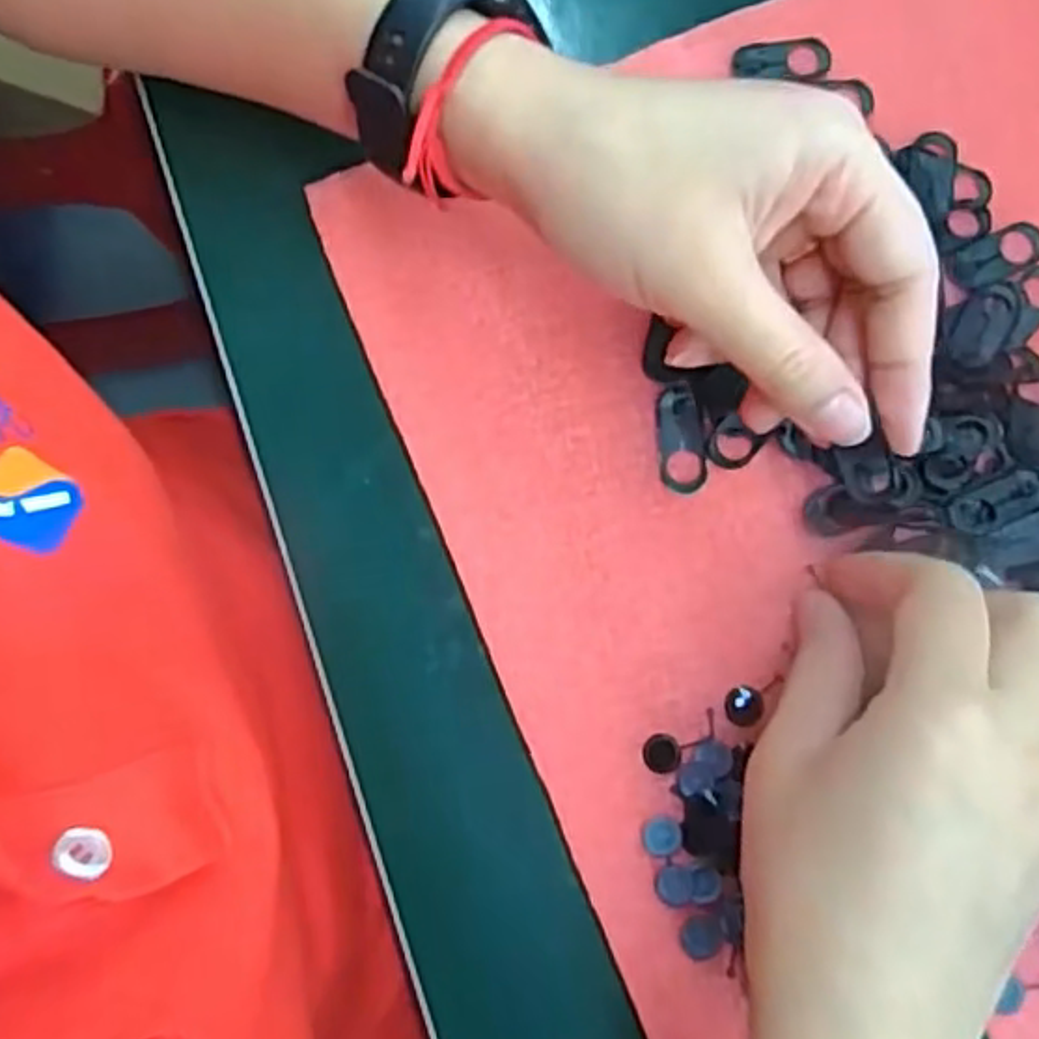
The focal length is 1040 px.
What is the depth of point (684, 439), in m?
0.310
